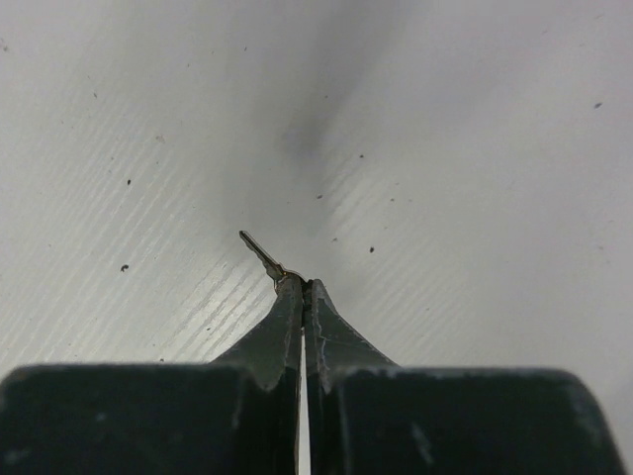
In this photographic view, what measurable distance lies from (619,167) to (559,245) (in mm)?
43

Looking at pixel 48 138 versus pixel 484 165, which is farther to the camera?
pixel 484 165

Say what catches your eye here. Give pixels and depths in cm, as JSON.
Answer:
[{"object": "small key", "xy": [261, 254], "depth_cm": 18.5}]

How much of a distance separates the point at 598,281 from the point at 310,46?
17.8cm

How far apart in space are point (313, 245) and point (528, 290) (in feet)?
0.36

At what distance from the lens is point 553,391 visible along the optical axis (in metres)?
0.03

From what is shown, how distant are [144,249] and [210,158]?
0.163 feet

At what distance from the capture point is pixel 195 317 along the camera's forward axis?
196 mm

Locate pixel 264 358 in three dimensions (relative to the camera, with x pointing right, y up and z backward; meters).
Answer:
(-0.010, -0.023, -0.079)

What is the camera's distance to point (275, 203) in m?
0.18

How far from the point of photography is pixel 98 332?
194 millimetres

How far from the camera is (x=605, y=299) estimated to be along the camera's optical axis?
216mm

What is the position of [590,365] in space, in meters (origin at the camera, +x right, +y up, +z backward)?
(0.145, -0.068, -0.226)

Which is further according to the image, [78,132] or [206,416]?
[78,132]

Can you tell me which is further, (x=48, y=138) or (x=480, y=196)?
(x=480, y=196)

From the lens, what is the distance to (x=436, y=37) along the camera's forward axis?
6.80 inches

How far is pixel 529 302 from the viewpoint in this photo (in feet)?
0.69

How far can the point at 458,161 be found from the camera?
0.19 meters
